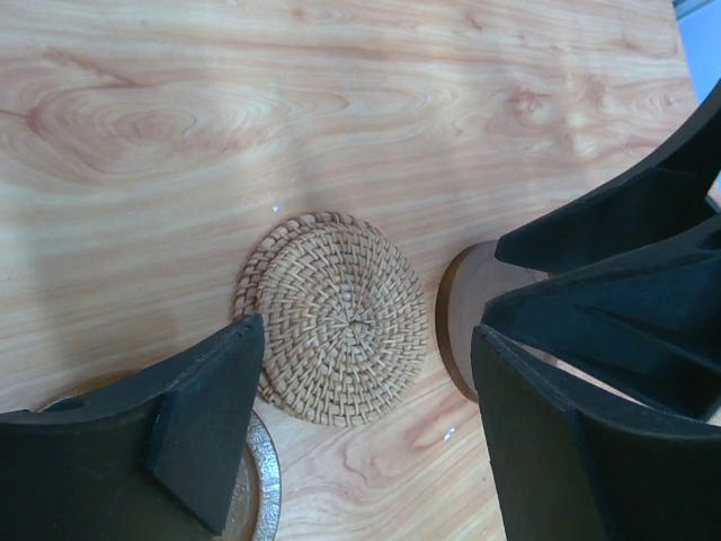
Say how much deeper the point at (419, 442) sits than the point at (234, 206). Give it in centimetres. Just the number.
4.0
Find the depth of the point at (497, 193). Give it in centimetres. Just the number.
31.2
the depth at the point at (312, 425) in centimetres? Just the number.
21.3
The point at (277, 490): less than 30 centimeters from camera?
yes
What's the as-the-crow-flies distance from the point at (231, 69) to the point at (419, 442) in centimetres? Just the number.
22.0
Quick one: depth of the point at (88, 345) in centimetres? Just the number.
16.8
